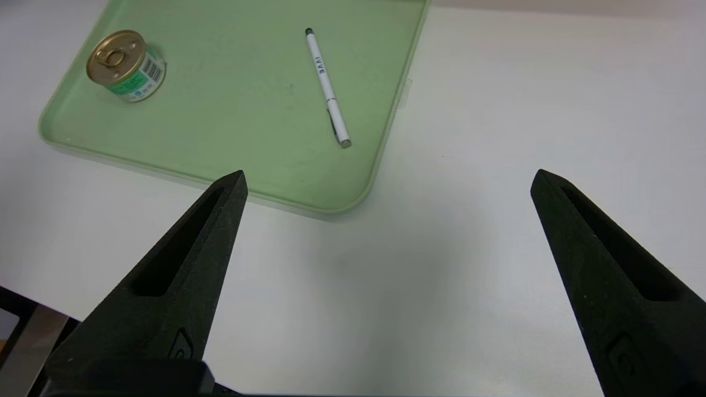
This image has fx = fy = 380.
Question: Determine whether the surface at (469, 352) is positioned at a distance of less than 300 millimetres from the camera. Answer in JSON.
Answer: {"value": true}

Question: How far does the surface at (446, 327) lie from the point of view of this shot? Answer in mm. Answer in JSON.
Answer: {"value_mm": 257}

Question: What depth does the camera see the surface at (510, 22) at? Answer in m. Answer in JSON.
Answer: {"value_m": 0.326}

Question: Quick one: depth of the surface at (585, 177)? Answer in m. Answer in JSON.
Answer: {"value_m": 0.269}

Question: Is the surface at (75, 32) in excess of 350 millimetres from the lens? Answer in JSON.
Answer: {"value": true}

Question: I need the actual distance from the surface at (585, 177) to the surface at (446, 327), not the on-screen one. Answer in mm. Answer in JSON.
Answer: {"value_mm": 148}

